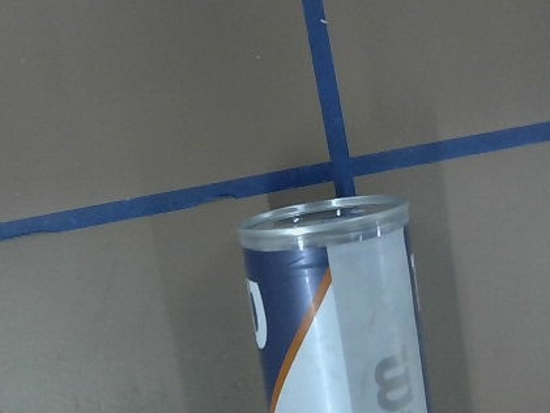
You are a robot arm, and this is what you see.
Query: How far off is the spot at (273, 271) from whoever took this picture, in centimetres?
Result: Approx. 24 cm.
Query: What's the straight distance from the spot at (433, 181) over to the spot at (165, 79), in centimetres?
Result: Approx. 14 cm.
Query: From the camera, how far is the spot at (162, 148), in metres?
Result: Approx. 0.30 m.
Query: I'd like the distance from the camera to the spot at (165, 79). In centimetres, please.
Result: Approx. 29 cm.
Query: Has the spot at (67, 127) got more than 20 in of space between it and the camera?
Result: No.
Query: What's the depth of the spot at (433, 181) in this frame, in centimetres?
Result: Approx. 31 cm.
